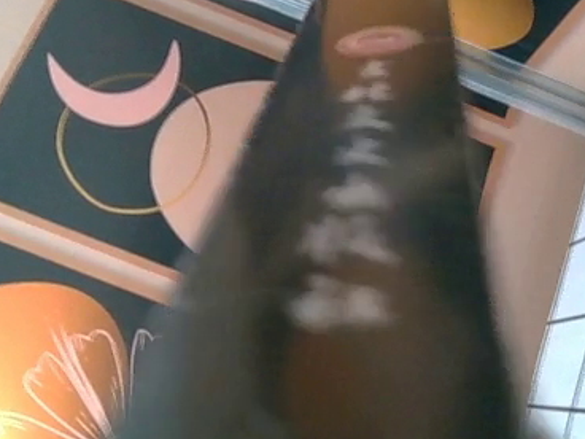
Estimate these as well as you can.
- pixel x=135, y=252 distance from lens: 76.6 cm
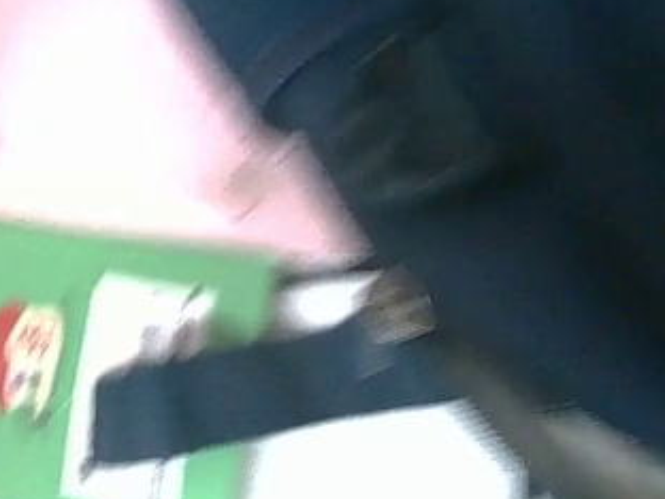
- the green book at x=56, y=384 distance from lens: 24.6 cm
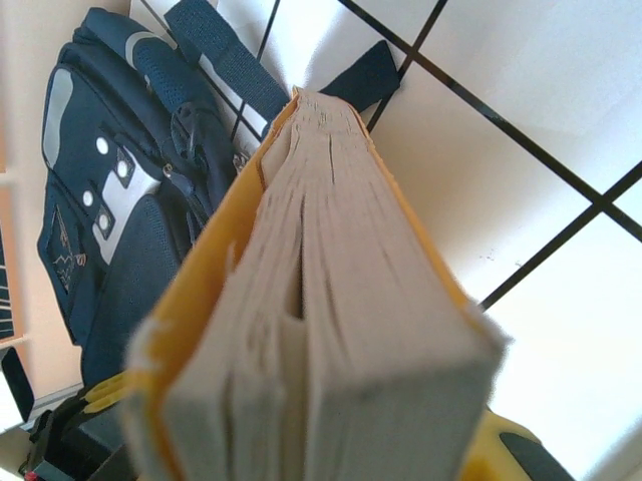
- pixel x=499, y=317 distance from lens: 17.4 cm
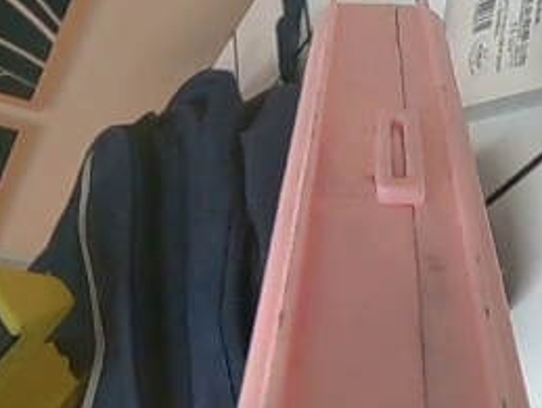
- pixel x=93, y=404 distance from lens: 36.5 cm
